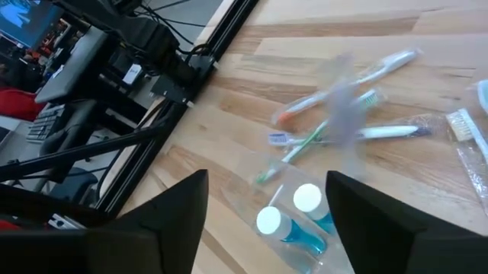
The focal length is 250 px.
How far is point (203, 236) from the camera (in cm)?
35.6
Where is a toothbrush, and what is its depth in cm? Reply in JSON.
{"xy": [370, 99], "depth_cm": 29.8}
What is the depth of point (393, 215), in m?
0.07
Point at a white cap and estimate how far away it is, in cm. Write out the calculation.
Location: (273, 221)
Endpoints: (258, 213), (289, 234)
Span in the image = √((289 − 258)² + (234 − 213)²) = 37 px
Real span ≈ 2.9 cm
Distance from the camera = focal length × real span ÷ span in the image = 250 × 2.9 ÷ 37 = 19.6 cm
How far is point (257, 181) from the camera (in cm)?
34.4
